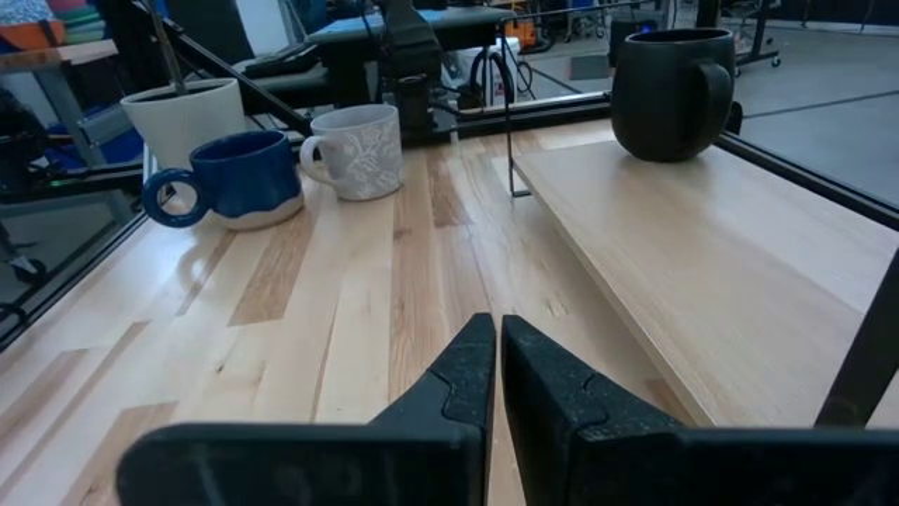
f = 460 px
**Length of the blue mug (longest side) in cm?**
17.0

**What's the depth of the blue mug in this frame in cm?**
50.5

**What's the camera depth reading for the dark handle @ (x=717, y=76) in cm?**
37.0

